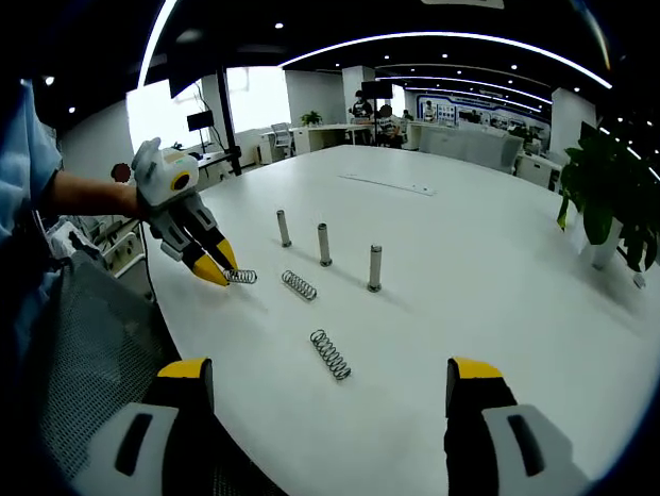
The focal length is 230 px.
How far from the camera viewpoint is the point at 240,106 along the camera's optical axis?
3816 millimetres

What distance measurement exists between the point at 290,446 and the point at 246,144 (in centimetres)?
512.3

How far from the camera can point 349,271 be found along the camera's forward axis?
0.945 ft

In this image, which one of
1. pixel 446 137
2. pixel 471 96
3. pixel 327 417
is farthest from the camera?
pixel 471 96

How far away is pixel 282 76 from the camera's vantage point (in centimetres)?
408.8

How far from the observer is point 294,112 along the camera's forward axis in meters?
4.714

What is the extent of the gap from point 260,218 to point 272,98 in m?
5.177

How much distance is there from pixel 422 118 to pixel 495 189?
658.6 cm

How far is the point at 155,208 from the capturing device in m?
0.198

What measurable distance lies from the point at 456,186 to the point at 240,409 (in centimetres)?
68.0

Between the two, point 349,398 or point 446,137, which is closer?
point 349,398

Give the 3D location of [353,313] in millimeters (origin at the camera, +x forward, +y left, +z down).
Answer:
(230, -25, 69)

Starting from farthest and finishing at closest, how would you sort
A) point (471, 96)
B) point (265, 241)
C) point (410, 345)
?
point (471, 96)
point (265, 241)
point (410, 345)

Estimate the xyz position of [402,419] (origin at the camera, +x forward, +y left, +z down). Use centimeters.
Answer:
(13.0, -5.6, 13.3)

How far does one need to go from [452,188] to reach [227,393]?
0.645 meters

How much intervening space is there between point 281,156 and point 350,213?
445.8 cm

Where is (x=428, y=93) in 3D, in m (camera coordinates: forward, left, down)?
(5.248, -3.033, -4.842)

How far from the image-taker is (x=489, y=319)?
195mm

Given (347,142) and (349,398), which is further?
(347,142)

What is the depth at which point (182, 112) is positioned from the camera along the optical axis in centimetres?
300.0

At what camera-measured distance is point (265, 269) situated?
0.306 metres

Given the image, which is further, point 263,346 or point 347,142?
point 347,142

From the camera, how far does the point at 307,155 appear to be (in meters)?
1.033
